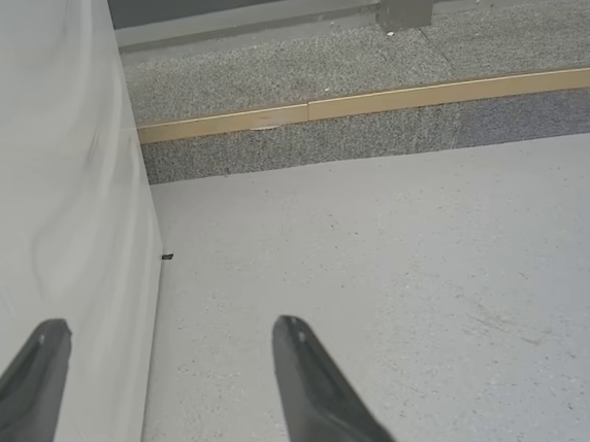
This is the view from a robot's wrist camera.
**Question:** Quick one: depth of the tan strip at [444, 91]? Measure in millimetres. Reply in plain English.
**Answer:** 851 mm or so.

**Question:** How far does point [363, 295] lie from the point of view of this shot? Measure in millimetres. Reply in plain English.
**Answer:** Estimated at 662 mm.

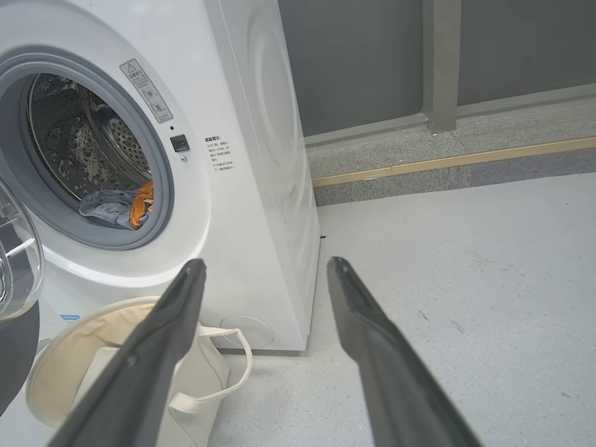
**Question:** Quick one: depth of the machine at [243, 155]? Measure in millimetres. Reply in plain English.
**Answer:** 394 mm or so.

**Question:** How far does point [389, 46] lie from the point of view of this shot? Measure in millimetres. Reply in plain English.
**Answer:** Estimated at 1089 mm.

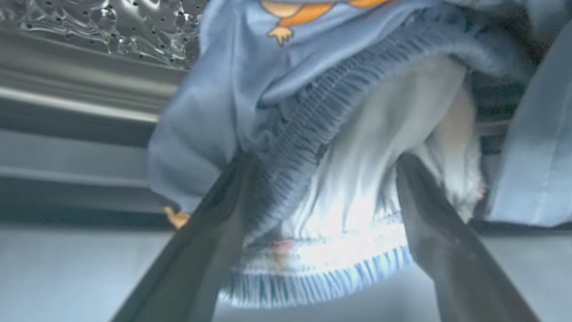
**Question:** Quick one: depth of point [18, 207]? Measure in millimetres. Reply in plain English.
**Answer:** 107 mm or so.

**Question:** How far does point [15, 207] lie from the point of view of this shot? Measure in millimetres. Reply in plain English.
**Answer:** Estimated at 106 mm.

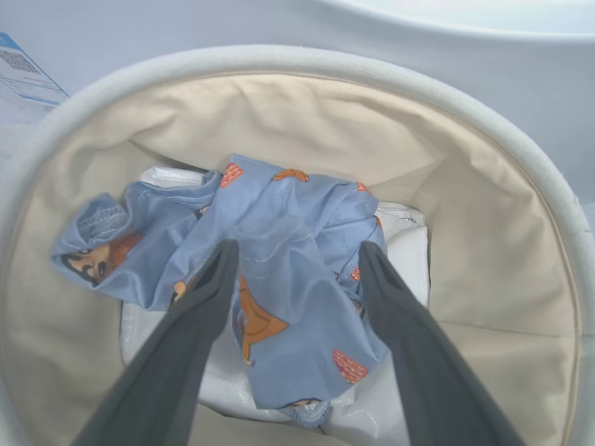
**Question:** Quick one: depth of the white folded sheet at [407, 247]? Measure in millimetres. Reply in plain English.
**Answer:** 271 mm or so.

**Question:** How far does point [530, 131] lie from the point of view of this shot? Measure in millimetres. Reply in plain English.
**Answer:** Estimated at 194 mm.

